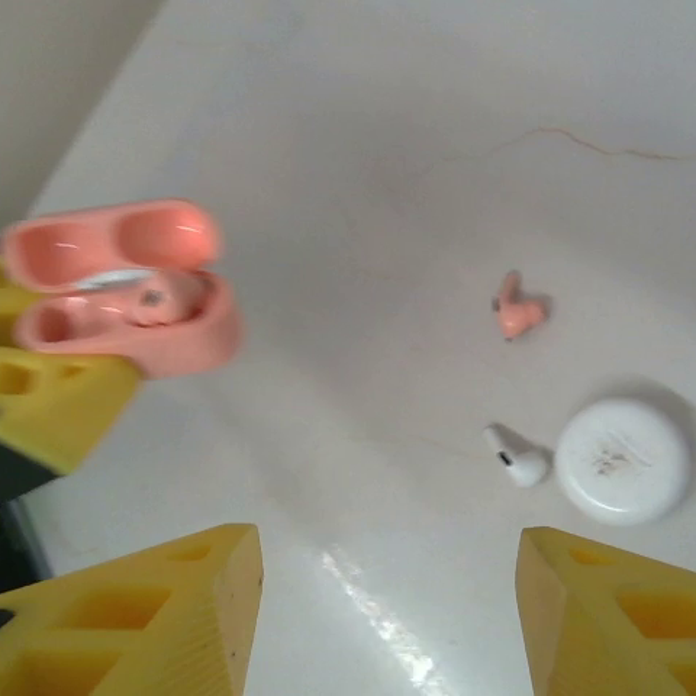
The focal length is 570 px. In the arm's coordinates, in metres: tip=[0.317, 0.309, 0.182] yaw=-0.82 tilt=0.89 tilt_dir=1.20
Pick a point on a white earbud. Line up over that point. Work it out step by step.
White earbud: at (527, 467)
Spot straight below the gripper: (578, 540)
Offset right in the image ≈ -0.017 m
Offset up in the image ≈ 0.029 m
Image right, in the arm's axes = (cos(yaw), sin(yaw)) = (cos(-0.82), sin(-0.82)) = (0.682, -0.731)
Image up, in the arm's axes = (-sin(yaw), cos(yaw)) = (0.731, 0.682)
Move = offset right × image right + offset up × image up = -0.017 × (0.682, -0.731) + 0.029 × (0.731, 0.682) = (0.010, 0.032) m
New position = tip + move = (0.317, 0.309) + (0.010, 0.032) = (0.327, 0.341) m
Length of the move = √(0.010² + 0.032²) = 0.034 m
Lined up already (within 0.02 m)? 0.034 ≥ 0.02, so no
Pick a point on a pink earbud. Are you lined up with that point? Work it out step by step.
Pink earbud: at (518, 315)
Spot straight below the gripper: (578, 540)
Offset right in the image ≈ -0.015 m
Offset up in the image ≈ 0.096 m
Image right, in the arm's axes = (cos(yaw), sin(yaw)) = (cos(-0.82), sin(-0.82)) = (0.682, -0.731)
Image up, in the arm's axes = (-sin(yaw), cos(yaw)) = (0.731, 0.682)
Move = offset right × image right + offset up × image up = -0.015 × (0.682, -0.731) + 0.096 × (0.731, 0.682) = (0.060, 0.076) m
New position = tip + move = (0.317, 0.309) + (0.060, 0.076) = (0.377, 0.385) m
Length of the move = √(0.060² + 0.076²) = 0.097 m
Lined up (within 0.02 m)? 0.097 ≥ 0.02, so no
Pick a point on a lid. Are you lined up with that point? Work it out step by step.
Lid: at (99, 247)
Spot straight below the gripper: (578, 540)
Offset right in the image ≈ -0.090 m
Offset up in the image ≈ 0.077 m
Image right, in the arm's axes = (cos(yaw), sin(yaw)) = (cos(-0.82), sin(-0.82)) = (0.682, -0.731)
Image up, in the arm's axes = (-sin(yaw), cos(yaw)) = (0.731, 0.682)
Move = offset right × image right + offset up × image up = -0.090 × (0.682, -0.731) + 0.077 × (0.731, 0.682) = (-0.005, 0.118) m
New position = tip + move = (0.317, 0.309) + (-0.005, 0.118) = (0.312, 0.427) m
Length of the move = √((-0.005)² + 0.118²) = 0.118 m
Lined up (within 0.02 m)? 0.118 ≥ 0.02, so no
